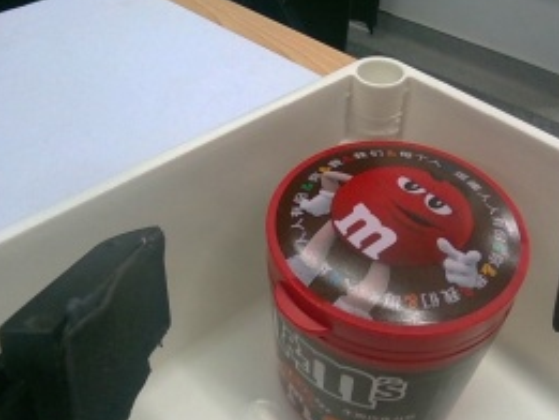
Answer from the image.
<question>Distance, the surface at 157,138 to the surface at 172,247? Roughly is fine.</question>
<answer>around 14cm</answer>
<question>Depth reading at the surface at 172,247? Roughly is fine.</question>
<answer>around 14cm</answer>
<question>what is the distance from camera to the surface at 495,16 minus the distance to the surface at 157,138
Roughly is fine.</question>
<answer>around 113cm</answer>
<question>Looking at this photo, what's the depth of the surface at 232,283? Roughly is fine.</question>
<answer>around 17cm</answer>
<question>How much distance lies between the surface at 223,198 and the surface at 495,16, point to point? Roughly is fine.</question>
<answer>around 155cm</answer>
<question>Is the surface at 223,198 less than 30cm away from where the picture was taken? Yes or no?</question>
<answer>yes</answer>
